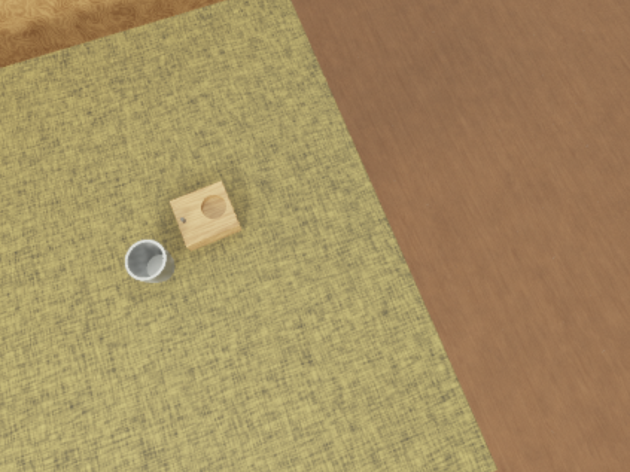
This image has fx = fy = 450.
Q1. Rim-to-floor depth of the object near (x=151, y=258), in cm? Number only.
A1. 6

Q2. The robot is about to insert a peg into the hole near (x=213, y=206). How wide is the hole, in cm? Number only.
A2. 3

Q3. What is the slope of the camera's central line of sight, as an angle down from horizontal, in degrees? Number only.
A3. 77

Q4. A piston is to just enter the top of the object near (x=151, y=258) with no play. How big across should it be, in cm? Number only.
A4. 4

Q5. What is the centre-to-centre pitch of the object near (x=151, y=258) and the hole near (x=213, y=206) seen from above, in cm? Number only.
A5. 11

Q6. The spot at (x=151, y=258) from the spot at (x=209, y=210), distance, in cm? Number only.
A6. 10

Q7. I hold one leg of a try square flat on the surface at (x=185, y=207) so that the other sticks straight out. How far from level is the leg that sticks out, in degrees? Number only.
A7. 90

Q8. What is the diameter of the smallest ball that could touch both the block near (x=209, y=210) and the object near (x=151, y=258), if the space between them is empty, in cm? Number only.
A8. 2

